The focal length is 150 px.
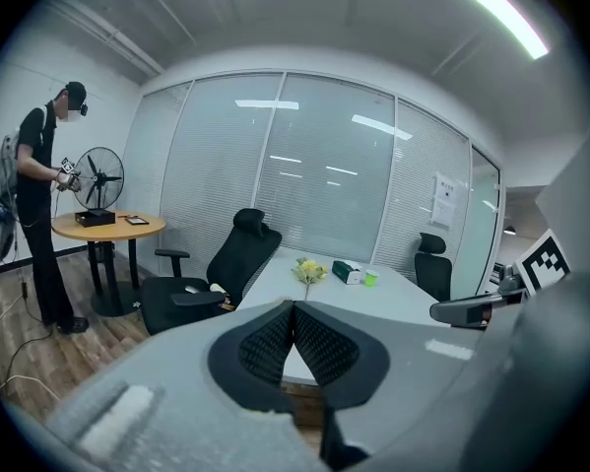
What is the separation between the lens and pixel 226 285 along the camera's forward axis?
897mm

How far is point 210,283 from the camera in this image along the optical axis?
3.318 feet

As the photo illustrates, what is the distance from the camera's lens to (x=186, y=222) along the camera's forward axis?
1242 millimetres

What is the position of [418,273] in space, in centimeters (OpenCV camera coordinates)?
(95.4, 29.8, 96.3)

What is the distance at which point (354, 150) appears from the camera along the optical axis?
107.7 cm

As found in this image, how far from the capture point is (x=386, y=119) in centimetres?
101.1

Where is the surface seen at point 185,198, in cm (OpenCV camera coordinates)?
(-104.9, -35.4, 120.5)

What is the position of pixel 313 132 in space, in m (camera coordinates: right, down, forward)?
(0.160, -0.850, 1.068)

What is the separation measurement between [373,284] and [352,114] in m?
1.339

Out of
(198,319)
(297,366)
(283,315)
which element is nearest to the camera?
(283,315)

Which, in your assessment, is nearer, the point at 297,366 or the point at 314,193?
the point at 297,366

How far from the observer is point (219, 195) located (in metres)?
1.187

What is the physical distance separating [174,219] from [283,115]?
4.679 feet

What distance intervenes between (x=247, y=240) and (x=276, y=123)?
1.003m

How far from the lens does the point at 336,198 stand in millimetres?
1145

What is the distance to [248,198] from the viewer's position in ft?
3.874

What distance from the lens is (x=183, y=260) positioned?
4.293ft

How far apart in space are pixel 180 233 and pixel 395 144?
2187mm

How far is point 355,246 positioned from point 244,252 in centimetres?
86.8

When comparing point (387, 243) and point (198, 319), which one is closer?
point (198, 319)

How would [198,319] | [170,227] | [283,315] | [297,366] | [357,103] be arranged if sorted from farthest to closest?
1. [170,227]
2. [357,103]
3. [198,319]
4. [297,366]
5. [283,315]

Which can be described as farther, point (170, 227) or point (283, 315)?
point (170, 227)

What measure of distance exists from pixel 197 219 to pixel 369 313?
146.8cm
